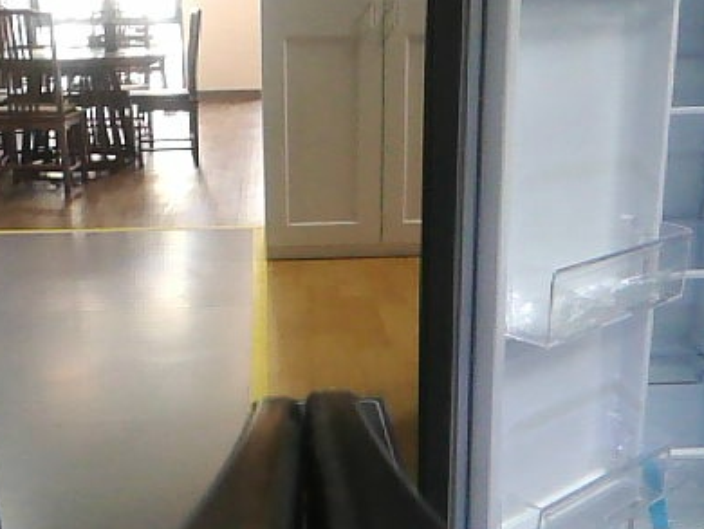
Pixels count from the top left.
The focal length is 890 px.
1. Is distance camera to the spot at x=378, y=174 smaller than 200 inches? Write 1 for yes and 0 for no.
1
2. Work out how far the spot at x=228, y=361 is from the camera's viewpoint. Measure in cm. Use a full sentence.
Relative to the camera, the spot at x=228, y=361 sits at a depth of 271.7 centimeters.
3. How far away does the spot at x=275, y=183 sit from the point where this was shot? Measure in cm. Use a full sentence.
The distance between the lens and the spot at x=275, y=183 is 373.2 centimeters.
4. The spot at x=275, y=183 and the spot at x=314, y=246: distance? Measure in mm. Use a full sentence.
The distance from the spot at x=275, y=183 to the spot at x=314, y=246 is 326 millimeters.
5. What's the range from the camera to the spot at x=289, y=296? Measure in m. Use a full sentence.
The camera sees the spot at x=289, y=296 at a depth of 3.292 meters.
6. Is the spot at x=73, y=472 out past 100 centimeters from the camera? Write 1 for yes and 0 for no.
1
